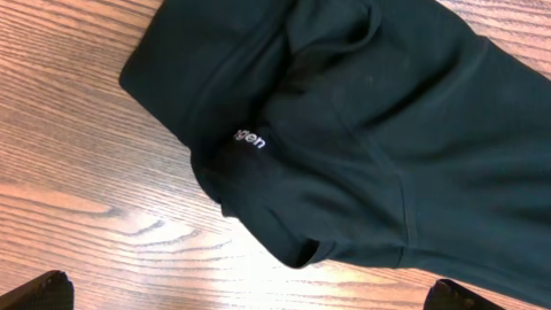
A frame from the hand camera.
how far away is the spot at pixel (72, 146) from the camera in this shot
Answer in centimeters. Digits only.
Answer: 27.4
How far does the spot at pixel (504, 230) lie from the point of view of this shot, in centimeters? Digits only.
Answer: 30.2
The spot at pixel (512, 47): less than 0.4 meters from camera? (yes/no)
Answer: Yes
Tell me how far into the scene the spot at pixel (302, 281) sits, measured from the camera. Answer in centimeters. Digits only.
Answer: 33.2
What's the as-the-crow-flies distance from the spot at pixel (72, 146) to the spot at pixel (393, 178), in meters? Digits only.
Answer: 0.243
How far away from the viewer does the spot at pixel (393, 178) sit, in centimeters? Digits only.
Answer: 28.4
